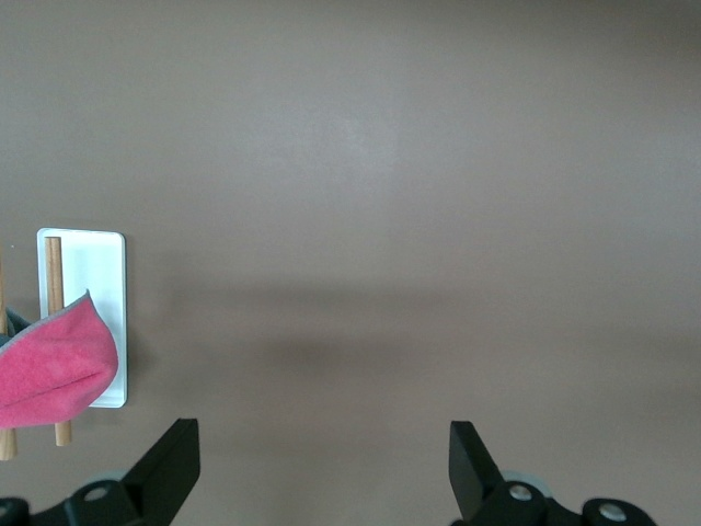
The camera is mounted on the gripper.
(1) Along the approach direction, how far must the gripper still advance to reach the towel at column 59, row 362? (in cm) Reply in plain English.
Solution: The towel at column 59, row 362 lies ahead of the gripper tips, along the gripper axis, by 27.3 centimetres.
(2) How far is the towel at column 59, row 362 laterally from where the fingertips are? (in cm) Reply in plain English.
Solution: The sideways correction needed to align the end effector with the towel at column 59, row 362 is 30.0 centimetres left.
